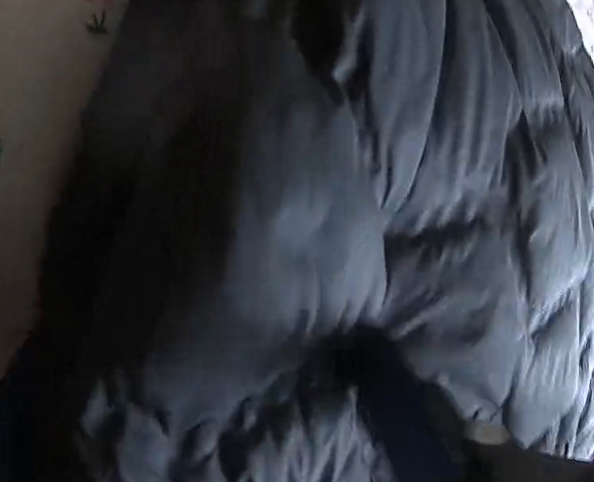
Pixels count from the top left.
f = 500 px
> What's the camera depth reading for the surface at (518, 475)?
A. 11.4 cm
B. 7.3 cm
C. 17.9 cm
B
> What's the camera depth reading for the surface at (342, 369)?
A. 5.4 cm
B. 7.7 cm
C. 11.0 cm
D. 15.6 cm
C
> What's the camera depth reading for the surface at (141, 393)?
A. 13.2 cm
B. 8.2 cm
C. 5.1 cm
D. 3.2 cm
B
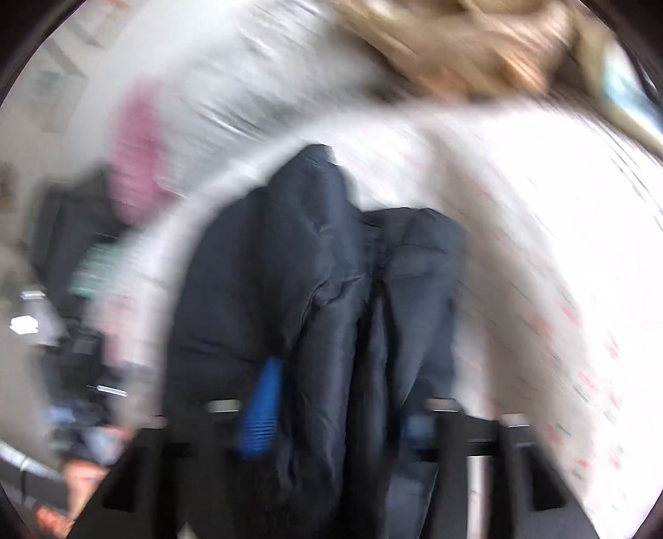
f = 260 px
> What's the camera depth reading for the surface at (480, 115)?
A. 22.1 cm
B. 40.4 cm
A
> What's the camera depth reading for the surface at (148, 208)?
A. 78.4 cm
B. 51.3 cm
A
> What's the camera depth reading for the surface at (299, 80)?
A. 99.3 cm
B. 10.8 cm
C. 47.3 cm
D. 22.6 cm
C
